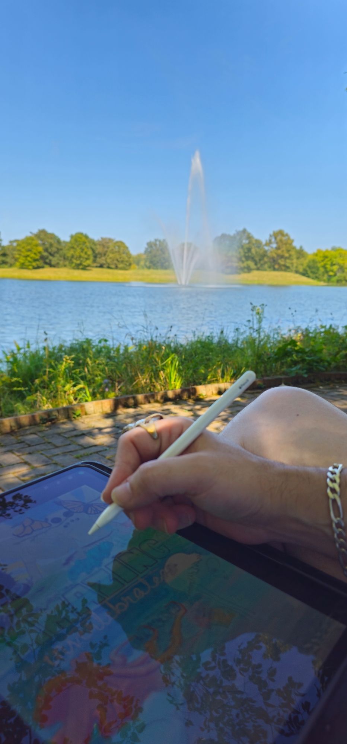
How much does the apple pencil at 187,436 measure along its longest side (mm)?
152
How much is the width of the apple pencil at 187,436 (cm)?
0.8
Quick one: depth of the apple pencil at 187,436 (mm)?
341
